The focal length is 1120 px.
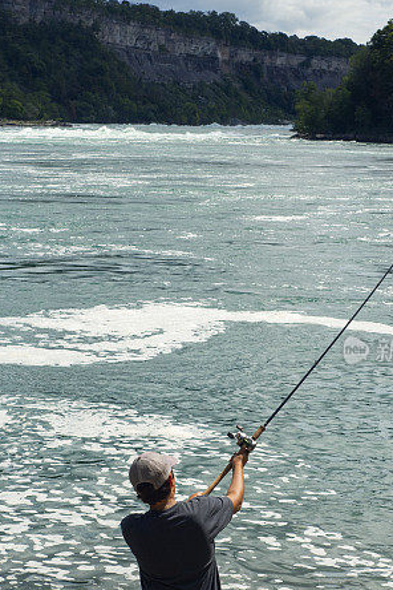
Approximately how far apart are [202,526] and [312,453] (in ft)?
18.2

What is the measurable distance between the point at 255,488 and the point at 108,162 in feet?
173

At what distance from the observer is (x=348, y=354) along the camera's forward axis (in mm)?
14172

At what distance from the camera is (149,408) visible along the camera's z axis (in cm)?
1108

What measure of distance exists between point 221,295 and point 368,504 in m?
9.61

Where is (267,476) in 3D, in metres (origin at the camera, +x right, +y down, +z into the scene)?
(0.59, 1.51, 9.27)

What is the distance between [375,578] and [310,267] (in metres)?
14.8

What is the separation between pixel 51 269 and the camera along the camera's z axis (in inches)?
807

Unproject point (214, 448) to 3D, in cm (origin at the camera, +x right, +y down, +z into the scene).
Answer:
(16, 135, 980)

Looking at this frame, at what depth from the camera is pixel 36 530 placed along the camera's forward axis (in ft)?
26.0

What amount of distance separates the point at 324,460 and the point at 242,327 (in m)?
5.73

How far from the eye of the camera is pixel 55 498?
855 cm

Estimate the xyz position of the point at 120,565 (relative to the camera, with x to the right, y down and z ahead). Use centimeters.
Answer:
(-51, 180, 738)

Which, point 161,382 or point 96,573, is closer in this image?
point 96,573

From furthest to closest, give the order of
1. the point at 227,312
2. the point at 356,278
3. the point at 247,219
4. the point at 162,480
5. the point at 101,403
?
the point at 247,219 → the point at 356,278 → the point at 227,312 → the point at 101,403 → the point at 162,480

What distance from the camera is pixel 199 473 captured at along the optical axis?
359 inches

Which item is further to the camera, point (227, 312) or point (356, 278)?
point (356, 278)

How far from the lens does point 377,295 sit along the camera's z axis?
1864 cm

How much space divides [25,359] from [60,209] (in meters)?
19.7

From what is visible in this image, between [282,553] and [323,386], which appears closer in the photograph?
[282,553]

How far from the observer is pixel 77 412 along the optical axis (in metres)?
10.9

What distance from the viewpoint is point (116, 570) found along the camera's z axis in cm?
729

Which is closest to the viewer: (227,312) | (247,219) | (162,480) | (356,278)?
(162,480)
